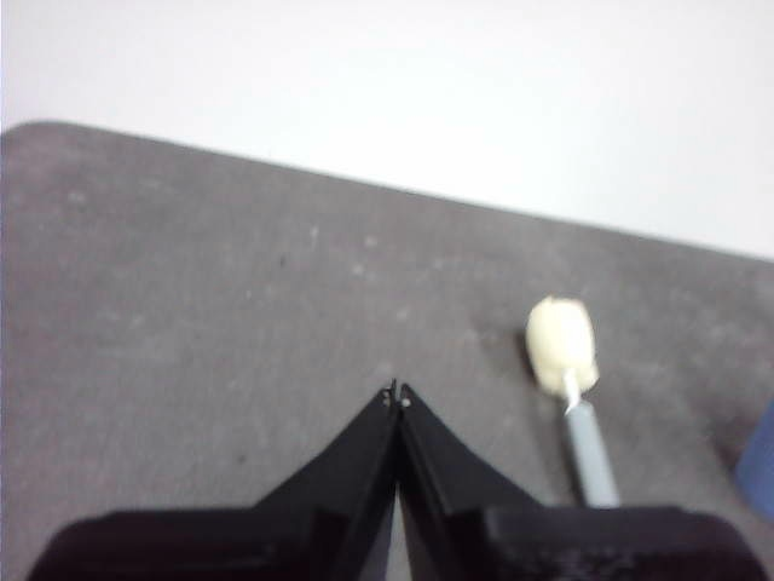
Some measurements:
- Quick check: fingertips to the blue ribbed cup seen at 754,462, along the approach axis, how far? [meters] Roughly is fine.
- Approximately 0.22 m.
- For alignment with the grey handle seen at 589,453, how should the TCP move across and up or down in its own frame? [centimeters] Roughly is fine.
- The gripper should go 13 cm right and 16 cm down.
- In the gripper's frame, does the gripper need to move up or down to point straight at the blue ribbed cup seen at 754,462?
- Move the gripper down.
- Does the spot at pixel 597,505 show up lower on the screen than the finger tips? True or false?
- True.
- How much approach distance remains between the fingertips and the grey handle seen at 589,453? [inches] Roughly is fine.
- Around 8 in to go.
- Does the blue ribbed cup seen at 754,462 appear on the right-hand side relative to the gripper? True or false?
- true
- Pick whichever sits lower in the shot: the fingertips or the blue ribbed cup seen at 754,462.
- In the shot, the blue ribbed cup seen at 754,462 appears lower than the fingertips.
